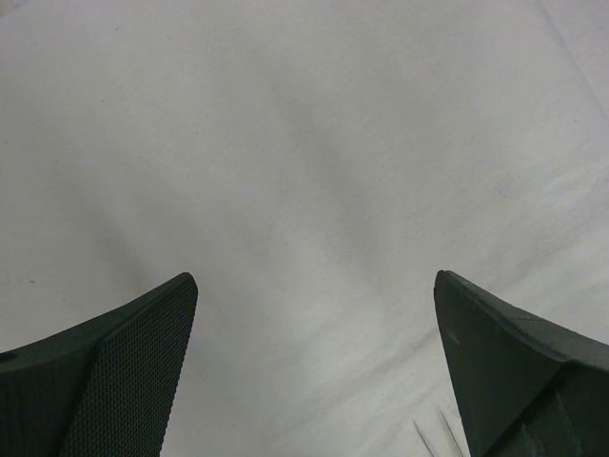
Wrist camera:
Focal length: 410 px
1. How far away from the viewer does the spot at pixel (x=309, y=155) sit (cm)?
Approximately 24.8 cm.
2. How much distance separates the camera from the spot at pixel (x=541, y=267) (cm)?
It's 25.1 cm away.
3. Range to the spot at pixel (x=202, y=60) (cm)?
The depth is 24.5 cm.
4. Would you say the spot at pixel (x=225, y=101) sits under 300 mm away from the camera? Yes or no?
yes
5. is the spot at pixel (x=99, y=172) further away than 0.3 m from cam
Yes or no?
no
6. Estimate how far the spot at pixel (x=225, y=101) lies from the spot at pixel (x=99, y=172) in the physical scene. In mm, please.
~86 mm
